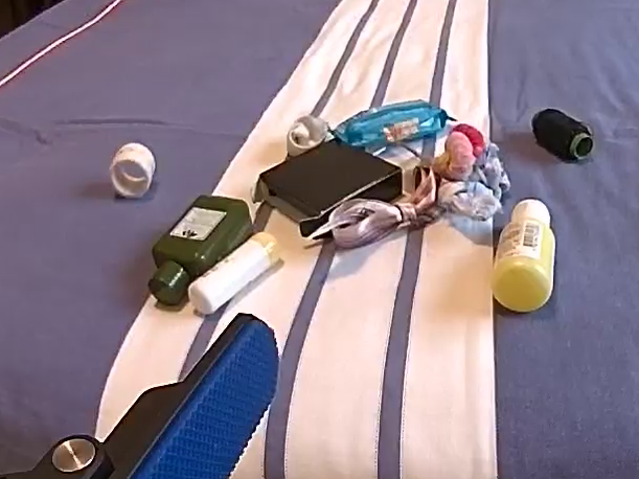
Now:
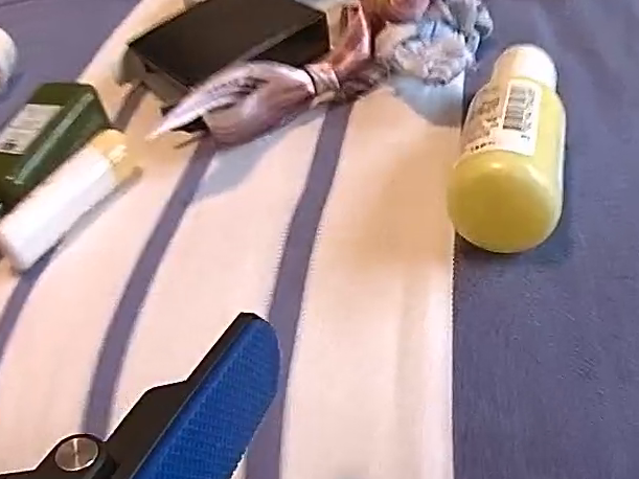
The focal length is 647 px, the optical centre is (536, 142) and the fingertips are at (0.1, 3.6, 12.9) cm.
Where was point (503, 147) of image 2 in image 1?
[522, 254]
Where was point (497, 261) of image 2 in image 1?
[517, 316]
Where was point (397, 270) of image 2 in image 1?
[462, 320]
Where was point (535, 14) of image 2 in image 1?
[537, 177]
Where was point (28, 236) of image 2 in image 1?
[217, 294]
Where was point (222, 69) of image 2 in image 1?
[340, 201]
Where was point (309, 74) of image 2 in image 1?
[398, 209]
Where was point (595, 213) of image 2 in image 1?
[570, 296]
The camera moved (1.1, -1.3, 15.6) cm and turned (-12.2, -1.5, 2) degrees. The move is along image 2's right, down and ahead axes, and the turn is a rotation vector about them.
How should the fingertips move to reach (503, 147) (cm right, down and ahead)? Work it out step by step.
In image 1: (522, 254)
Lens distortion: small
With the camera's turn undone = (522, 254) rotated by (12.2, 1.5, -2) degrees = (541, 115)
Shift in x = 541 - 503 = 38 px
Pixels from centre = 541 - 536 = 5 px
Depth = (focal length * move right - pixels from centre * move ahead) / shift = (647 * 1.1 - 5 * 15.6) / 38 = (711.7 - 78) / 38 = 633.7 / 38 = 16.7 cm
Right of the camera = (x - centre x) * depth / focal length = (503 - 536) * 16.7 / 647 = -0.9 cm
Down from the camera = (y - centre y) * depth / focal length = (147 - 142) * 16.7 / 647 = 0.1 cm
Offset = (right, down, depth) - fingertips = (-0.9, 0.1, 16.7) - (0.1, 3.6, 12.9) = (-1.0, -3.5, 3.8) cm
Between the fingers? no
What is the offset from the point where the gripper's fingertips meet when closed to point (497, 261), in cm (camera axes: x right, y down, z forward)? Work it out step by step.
In image 1: (517, 316)
Lens distortion: too large to triangulate
Depth: about 17.9 cm
Right of the camera = (x - centre x) * depth / focal length = (497 - 536) * 17.9 / 647 = -1.1 cm
Down from the camera = (y - centre y) * depth / focal length = (261 - 142) * 17.9 / 647 = 3.3 cm
Offset = (right, down, depth) - fingertips = (-1.1, 3.3, 17.9) - (0.1, 3.6, 12.9) = (-1.2, -0.3, 5.0) cm
Between the fingers? no
